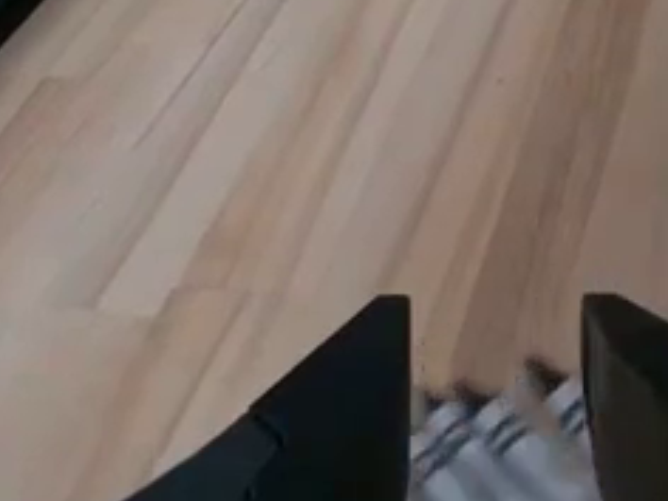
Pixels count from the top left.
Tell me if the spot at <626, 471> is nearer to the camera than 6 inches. Yes
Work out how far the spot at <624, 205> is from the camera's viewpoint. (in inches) 10 inches
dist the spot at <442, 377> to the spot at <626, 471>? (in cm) 14 centimetres
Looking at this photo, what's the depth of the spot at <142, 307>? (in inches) 11 inches
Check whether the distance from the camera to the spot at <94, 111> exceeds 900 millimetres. No
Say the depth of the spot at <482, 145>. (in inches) 11 inches
